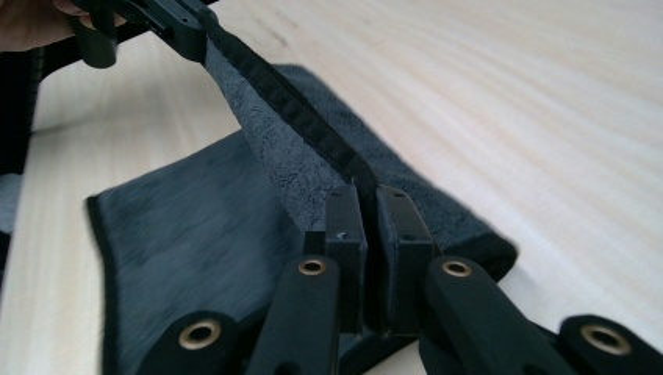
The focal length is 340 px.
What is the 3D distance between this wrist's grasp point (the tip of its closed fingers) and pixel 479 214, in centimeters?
9.4

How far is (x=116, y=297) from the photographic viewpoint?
7.48 inches

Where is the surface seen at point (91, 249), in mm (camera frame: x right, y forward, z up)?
(-155, 219, -40)

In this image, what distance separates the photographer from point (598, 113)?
0.662 feet

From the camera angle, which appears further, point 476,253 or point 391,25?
point 391,25

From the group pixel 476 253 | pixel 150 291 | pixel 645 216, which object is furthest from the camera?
pixel 150 291

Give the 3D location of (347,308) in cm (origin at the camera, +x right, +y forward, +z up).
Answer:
(0.4, 7.3, -2.6)

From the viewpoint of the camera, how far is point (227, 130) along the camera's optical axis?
0.884ft

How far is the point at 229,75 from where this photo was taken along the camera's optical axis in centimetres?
18.0

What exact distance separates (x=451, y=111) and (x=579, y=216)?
99 millimetres

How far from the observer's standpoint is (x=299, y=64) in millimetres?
307

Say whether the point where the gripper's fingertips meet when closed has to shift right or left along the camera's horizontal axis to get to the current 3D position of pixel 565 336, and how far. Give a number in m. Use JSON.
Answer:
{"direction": "right", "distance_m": 0.028}

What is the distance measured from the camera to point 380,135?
0.744ft

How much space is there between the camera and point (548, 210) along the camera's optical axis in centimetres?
17.0

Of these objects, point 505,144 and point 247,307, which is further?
point 505,144

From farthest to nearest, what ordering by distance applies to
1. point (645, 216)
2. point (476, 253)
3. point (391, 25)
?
point (391, 25) > point (645, 216) > point (476, 253)

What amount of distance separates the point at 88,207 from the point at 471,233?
0.253 m

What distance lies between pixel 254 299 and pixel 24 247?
184mm

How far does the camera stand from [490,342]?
4.9 centimetres

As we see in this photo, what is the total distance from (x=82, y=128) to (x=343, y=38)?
0.261 metres

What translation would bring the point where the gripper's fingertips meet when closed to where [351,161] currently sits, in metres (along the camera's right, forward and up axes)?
(-0.002, 0.005, 0.015)

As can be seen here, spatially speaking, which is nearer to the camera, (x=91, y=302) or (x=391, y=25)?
(x=91, y=302)

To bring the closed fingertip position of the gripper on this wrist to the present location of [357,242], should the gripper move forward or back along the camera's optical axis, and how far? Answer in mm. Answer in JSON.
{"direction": "back", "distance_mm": 40}

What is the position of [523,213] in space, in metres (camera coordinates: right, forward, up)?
(0.097, 0.172, -0.013)

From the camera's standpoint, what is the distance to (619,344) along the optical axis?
5.1cm

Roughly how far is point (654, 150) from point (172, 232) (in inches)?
10.86

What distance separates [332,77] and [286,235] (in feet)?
0.502
